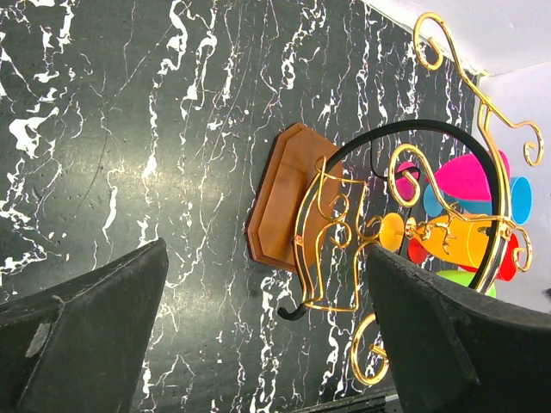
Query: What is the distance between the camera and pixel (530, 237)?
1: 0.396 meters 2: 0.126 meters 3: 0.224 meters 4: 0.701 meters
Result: 4
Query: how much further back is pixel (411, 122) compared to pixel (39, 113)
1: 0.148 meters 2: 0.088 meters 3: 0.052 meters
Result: 3
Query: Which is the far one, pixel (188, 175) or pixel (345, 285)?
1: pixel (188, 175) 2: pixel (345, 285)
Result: 2
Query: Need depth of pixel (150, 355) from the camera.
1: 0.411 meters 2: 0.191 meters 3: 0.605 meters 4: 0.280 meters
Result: 1
